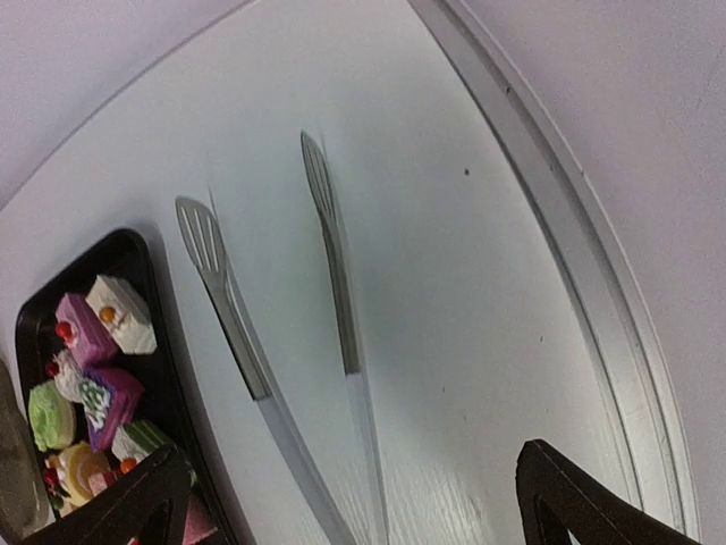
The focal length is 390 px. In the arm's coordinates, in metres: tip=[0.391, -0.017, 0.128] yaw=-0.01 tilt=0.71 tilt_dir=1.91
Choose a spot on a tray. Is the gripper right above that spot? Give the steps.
Tray: at (119, 256)
Going straight down, the gripper lands at: (417, 404)
Error right in the picture ≈ -0.249 m
Error up in the picture ≈ 0.111 m
Picture right, in the arm's axes = (cos(yaw), sin(yaw)) = (cos(-0.01), sin(-0.01)) = (1.000, -0.010)
Picture up, in the arm's axes = (-sin(yaw), cos(yaw)) = (0.010, 1.000)
Move = error right · picture right + error up · picture up = -0.249 · (1.000, -0.010) + 0.111 · (0.010, 1.000) = (-0.248, 0.113) m
New position = tip + move = (0.391, -0.017) + (-0.248, 0.113) = (0.143, 0.096) m
Distance to move = √((-0.248)² + 0.113²) = 0.273 m
Lined up (within 0.02 m)? 0.273 ≥ 0.02, so no
